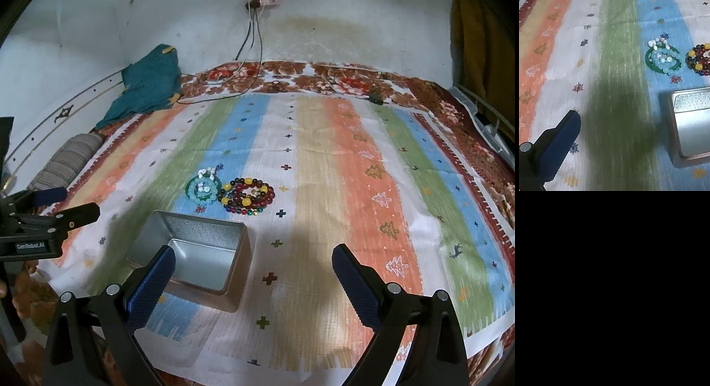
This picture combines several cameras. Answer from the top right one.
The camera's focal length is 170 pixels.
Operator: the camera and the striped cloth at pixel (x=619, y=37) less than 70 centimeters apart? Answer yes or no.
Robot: yes
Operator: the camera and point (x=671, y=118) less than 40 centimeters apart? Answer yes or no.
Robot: yes
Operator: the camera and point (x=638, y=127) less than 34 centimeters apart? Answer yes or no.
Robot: yes
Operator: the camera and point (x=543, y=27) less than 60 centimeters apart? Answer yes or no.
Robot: yes
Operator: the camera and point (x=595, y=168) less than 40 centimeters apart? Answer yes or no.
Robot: yes
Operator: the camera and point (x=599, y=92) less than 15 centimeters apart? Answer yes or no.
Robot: no
